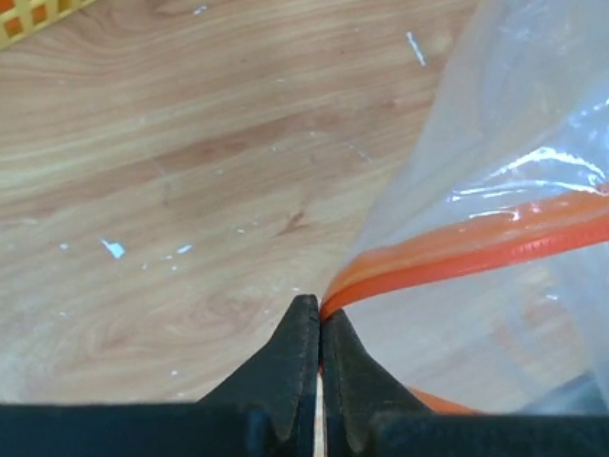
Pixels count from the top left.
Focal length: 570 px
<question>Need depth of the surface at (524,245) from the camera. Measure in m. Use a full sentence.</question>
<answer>From the lens, the surface at (524,245) is about 0.130 m away.</answer>
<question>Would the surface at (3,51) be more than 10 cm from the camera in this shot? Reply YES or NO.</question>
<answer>YES</answer>
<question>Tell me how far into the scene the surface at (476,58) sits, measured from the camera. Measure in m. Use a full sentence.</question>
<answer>Seen from the camera, the surface at (476,58) lies at a depth of 0.429 m.</answer>
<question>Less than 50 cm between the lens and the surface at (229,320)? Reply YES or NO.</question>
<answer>YES</answer>
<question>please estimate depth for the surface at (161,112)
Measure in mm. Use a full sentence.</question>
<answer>From where the picture was taken, the surface at (161,112) is about 357 mm away.</answer>
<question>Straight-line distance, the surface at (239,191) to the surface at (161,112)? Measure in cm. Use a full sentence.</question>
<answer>The distance separating the surface at (239,191) and the surface at (161,112) is roughly 6.9 cm.</answer>
